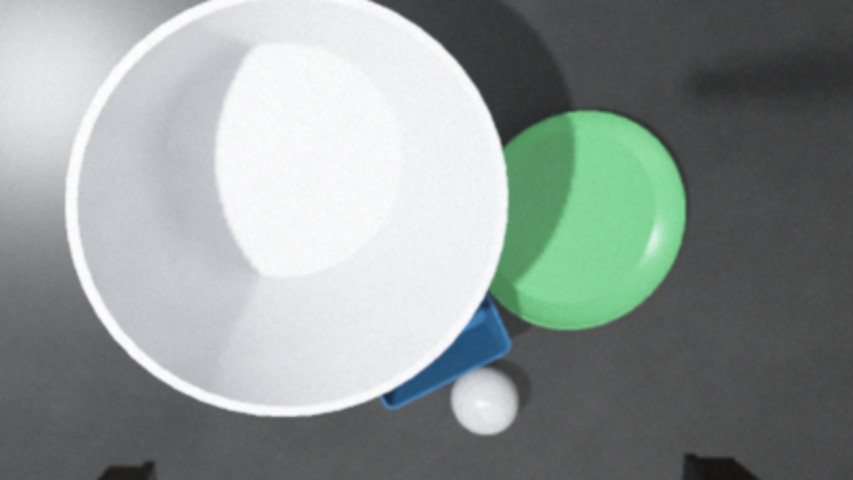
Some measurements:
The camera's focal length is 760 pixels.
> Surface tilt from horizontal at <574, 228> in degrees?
~0°
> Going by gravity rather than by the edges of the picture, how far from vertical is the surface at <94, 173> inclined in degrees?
~7°
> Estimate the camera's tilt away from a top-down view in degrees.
~20°
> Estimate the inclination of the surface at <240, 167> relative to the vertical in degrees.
~90°
